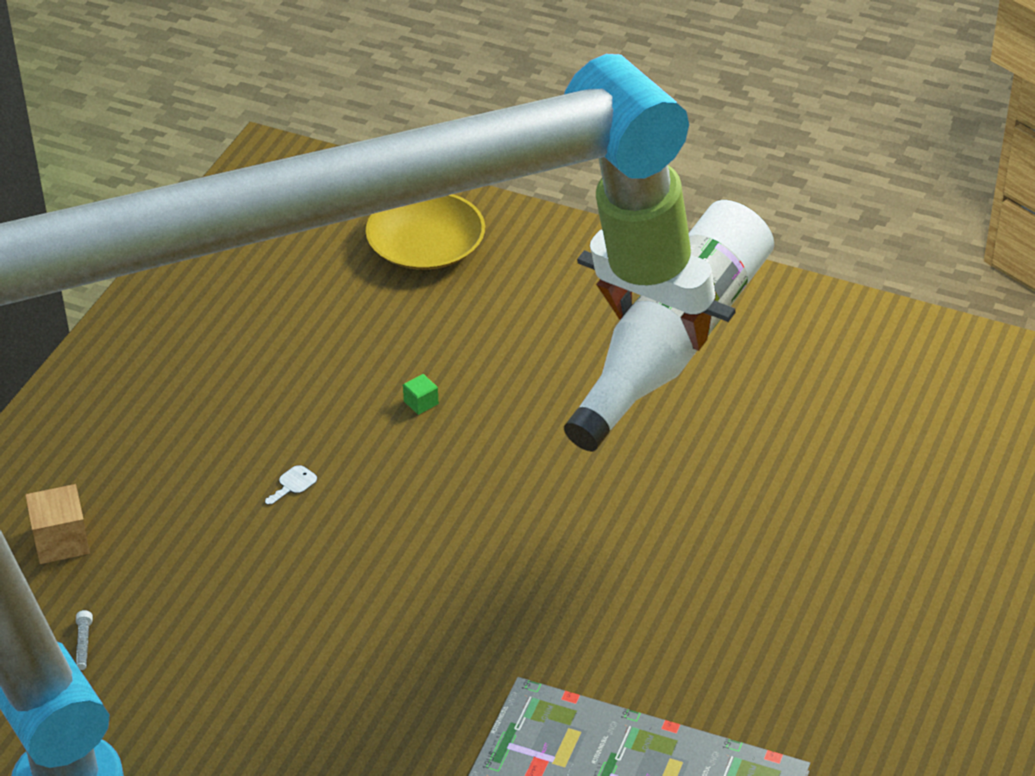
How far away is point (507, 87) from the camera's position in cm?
378.4

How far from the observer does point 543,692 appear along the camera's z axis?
1.797 m

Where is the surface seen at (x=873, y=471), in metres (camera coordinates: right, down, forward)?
(0.296, 0.069, 1.978)

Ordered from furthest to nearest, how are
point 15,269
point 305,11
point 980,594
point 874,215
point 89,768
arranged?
point 305,11
point 874,215
point 980,594
point 89,768
point 15,269

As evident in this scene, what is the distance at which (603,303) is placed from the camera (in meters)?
2.136

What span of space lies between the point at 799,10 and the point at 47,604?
2350 mm

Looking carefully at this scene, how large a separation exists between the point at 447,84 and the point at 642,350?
208.4 cm

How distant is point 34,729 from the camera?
1.620 meters

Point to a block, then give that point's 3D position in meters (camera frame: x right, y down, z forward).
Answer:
(58, 523), at (-0.365, 0.108, 1.890)

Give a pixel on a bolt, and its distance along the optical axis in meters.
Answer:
[83,637], 1.844 meters

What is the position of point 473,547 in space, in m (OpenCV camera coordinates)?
(-0.036, 0.129, 1.922)

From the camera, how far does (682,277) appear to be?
1.726m

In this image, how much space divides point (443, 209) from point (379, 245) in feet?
0.258

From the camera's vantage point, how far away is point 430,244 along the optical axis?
219.2 centimetres

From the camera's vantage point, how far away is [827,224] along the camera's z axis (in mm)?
3527

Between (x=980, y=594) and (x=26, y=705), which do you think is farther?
(x=980, y=594)

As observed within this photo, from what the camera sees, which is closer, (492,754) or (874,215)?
(492,754)

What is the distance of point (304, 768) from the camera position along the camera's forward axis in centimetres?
176.2

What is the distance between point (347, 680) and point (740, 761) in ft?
1.010
